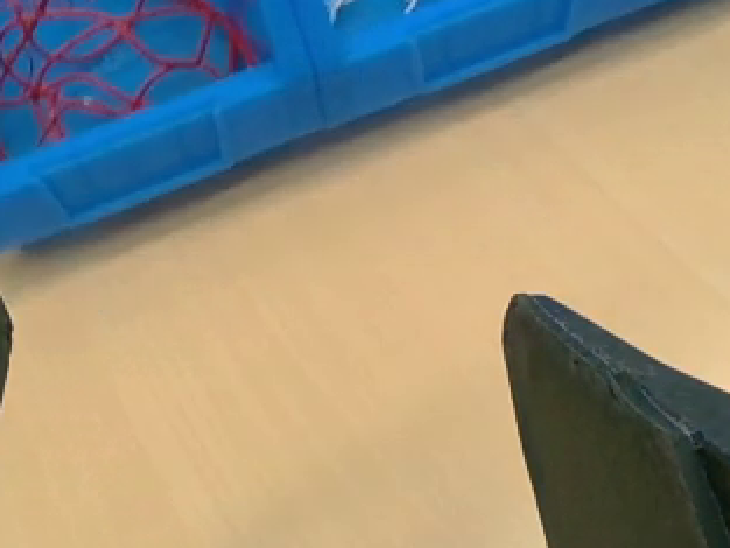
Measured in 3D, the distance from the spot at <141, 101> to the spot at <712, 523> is 375 mm.
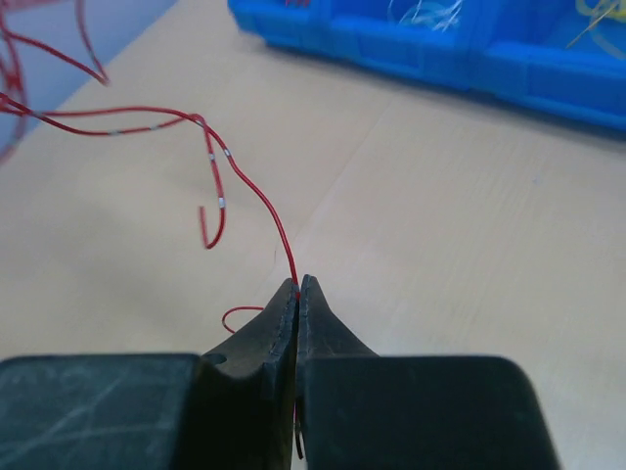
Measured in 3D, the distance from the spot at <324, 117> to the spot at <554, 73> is 189 mm.
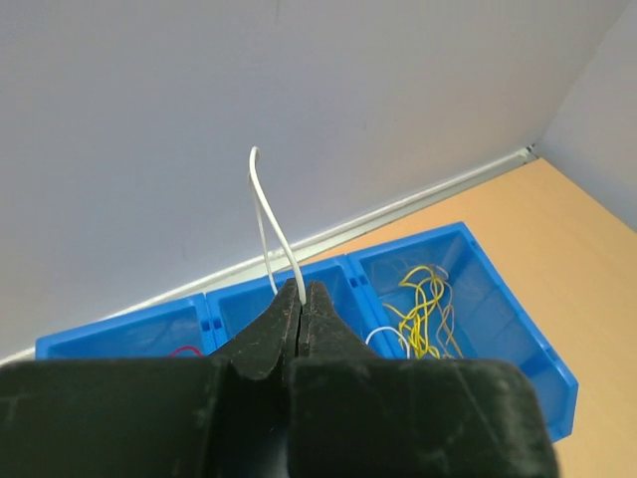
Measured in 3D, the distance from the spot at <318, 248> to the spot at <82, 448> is 547 mm.
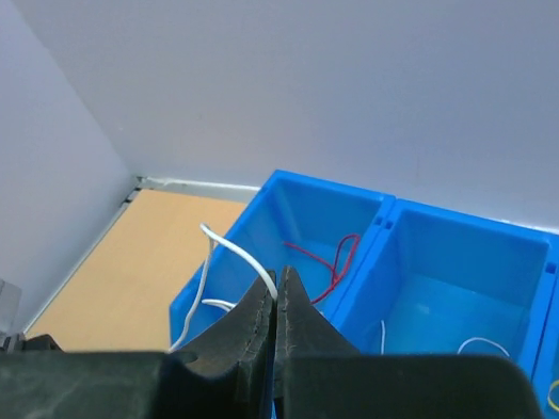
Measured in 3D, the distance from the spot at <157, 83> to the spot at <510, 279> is 501 mm.
